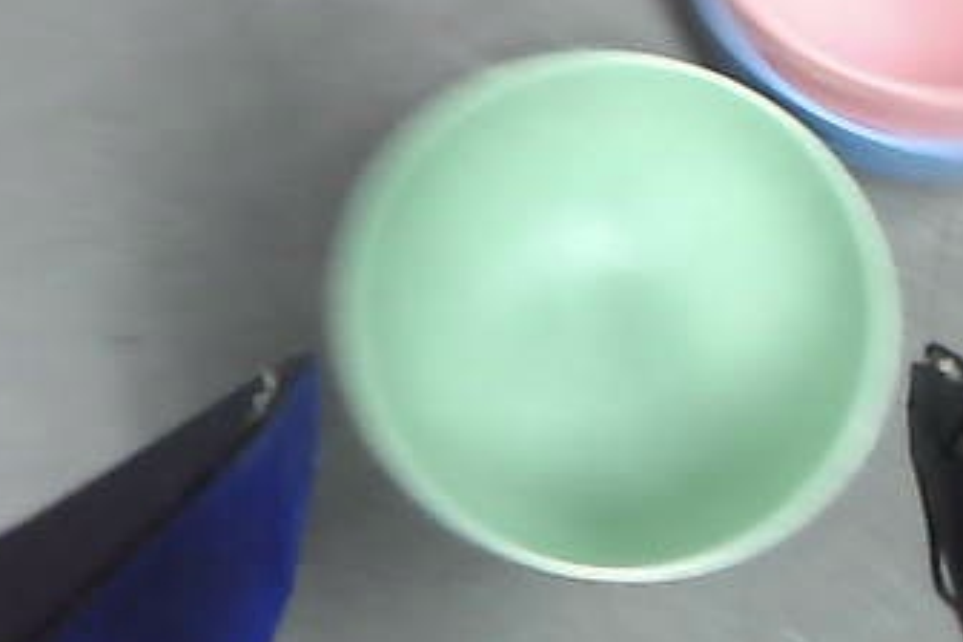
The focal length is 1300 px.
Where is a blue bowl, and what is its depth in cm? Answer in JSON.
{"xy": [872, 150], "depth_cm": 39.2}
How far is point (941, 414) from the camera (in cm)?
12.1
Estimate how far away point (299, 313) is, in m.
0.435
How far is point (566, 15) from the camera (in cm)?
48.8
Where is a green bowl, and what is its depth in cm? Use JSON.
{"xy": [617, 313], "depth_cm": 42.6}
